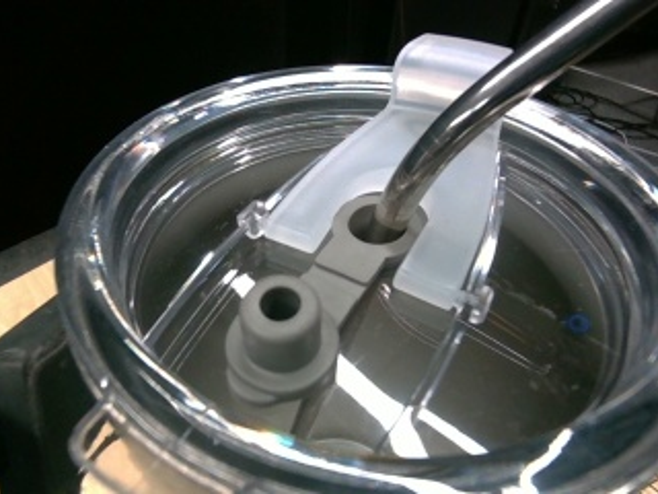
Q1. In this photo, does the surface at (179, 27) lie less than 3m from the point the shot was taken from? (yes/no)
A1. Yes.

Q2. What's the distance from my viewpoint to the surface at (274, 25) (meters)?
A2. 1.39m.

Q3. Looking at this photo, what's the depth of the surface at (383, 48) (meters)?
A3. 1.49m.

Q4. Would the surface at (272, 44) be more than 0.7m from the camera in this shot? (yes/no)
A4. Yes.

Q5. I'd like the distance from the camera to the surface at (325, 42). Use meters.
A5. 1.50m.

